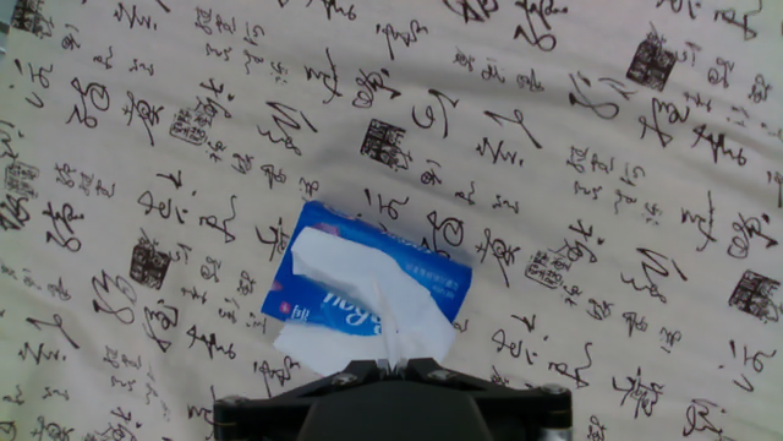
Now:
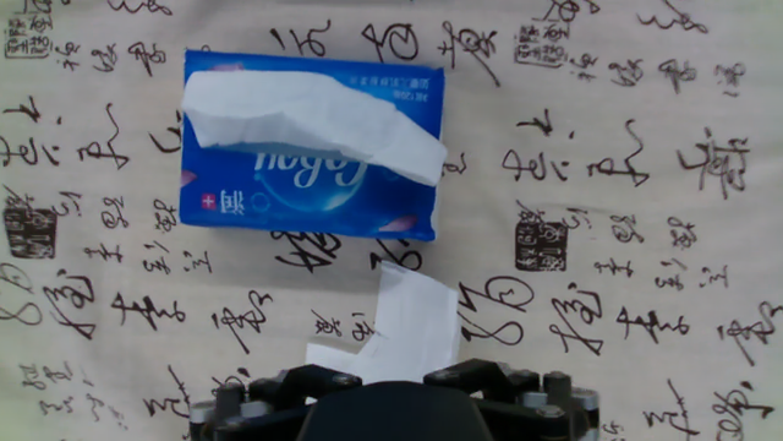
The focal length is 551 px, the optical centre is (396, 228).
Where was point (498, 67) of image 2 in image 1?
[511, 275]
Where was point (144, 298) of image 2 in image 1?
[211, 334]
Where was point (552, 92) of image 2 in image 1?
[543, 304]
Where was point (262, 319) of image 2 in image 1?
[287, 377]
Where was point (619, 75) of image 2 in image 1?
[593, 309]
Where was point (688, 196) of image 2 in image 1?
[609, 406]
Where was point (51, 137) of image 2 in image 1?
[185, 203]
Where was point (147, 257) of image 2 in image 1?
[223, 307]
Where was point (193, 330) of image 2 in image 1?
[238, 367]
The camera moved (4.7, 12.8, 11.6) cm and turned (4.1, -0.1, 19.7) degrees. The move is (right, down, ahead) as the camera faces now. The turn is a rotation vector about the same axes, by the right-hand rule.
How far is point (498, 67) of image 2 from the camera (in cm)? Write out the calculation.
In image 1: (511, 275)
Lens distortion: small
Without the rotation = (511, 275) rotated by (-4.1, 0.1, -19.7) degrees = (529, 272)
Shift in y = 272 - 67 = 205 px
Pixels from centre = 272 - 228 = 44 px
Depth = (focal length · move down - pixels from centre · move ahead) / shift = (551 · 12.8 - 44 · 11.6) / 205 = (7052.8 - 510.4) / 205 = 6542.4 / 205 = 31.9 cm
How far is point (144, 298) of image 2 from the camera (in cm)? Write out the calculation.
In image 1: (211, 334)
Lens distortion: small
Without the rotation = (211, 334) rotated by (-4.1, 0.1, -19.7) degrees = (263, 432)
Shift in y = 432 - 298 = 134 px
Pixels from centre = 432 - 228 = 204 px
Depth = (focal length · move down - pixels from centre · move ahead) / shift = (551 · 12.8 - 204 · 11.6) / 134 = (7052.8 - 2366.4) / 134 = 4686.4 / 134 = 35.0 cm
